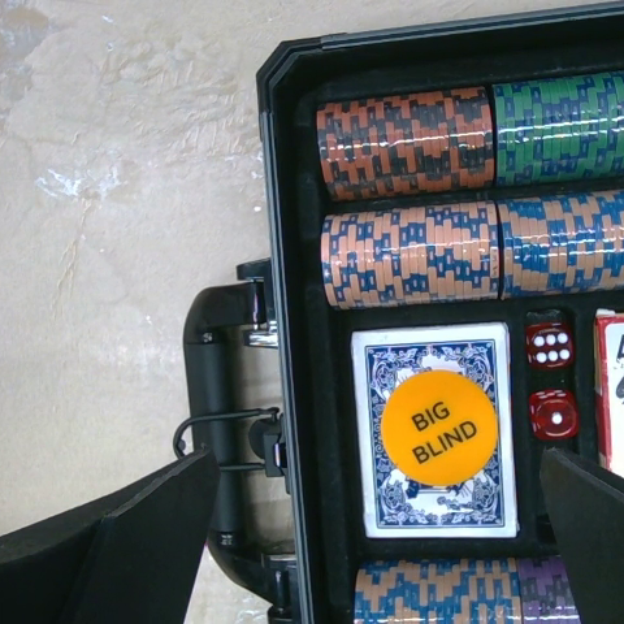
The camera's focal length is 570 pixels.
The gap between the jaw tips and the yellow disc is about 0.092 m.
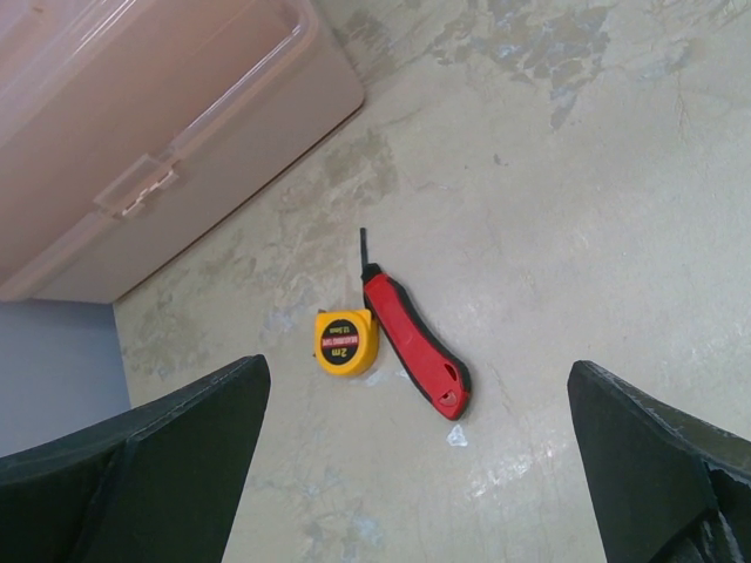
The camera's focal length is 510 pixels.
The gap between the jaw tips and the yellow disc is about 0.305 m.
